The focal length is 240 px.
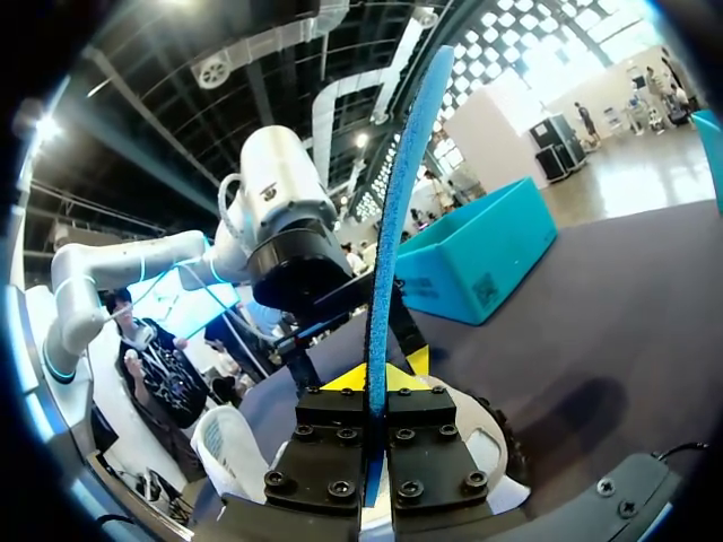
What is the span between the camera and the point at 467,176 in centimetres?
623.5

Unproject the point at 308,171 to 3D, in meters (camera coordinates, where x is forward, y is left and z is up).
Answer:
(0.248, 0.079, 0.123)

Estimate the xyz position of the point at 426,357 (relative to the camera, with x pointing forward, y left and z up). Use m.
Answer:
(0.183, -0.040, -0.065)

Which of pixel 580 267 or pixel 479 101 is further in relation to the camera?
pixel 479 101

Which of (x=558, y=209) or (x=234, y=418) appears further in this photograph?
(x=558, y=209)

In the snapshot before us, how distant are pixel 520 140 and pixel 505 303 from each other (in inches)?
222.06

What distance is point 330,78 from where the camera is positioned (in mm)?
4255

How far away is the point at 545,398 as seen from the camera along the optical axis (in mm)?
155

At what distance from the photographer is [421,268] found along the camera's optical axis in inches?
15.60

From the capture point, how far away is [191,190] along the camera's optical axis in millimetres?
4409

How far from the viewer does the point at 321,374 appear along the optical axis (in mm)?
550

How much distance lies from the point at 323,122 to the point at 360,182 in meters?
2.651

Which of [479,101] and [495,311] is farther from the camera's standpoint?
[479,101]

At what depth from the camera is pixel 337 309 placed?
8.13 inches

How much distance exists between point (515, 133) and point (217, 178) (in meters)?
7.778

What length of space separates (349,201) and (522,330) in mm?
7971

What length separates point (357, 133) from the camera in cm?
671.6
